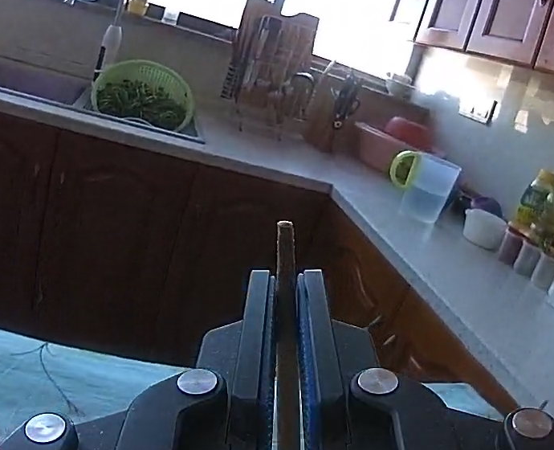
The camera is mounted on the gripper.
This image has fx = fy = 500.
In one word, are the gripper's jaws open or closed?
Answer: Closed
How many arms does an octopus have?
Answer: An octopus has eight arms.
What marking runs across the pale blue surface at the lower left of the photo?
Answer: Thin, dark branching lines
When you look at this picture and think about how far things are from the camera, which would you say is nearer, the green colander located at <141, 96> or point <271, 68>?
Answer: The green colander located at <141, 96>
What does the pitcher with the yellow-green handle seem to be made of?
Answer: It seems to be made of translucent plastic.
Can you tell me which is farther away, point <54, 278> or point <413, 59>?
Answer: Point <413, 59>
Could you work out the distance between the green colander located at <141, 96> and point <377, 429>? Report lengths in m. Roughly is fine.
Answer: About 1.5 meters
